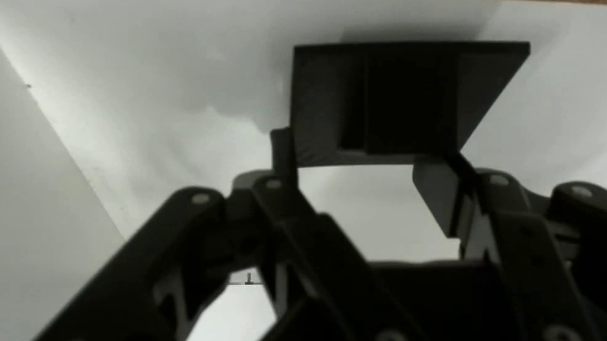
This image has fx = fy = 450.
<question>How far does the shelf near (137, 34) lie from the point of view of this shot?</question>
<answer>5.3 inches, roughly.</answer>
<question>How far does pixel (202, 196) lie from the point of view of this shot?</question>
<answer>4.6 inches, roughly.</answer>
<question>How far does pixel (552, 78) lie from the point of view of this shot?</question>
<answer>6.6 inches, roughly.</answer>
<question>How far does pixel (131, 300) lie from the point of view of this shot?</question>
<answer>3.3 inches, roughly.</answer>
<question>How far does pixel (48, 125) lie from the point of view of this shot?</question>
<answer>6.4 inches, roughly.</answer>
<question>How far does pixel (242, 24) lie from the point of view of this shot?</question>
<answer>5.3 inches, roughly.</answer>
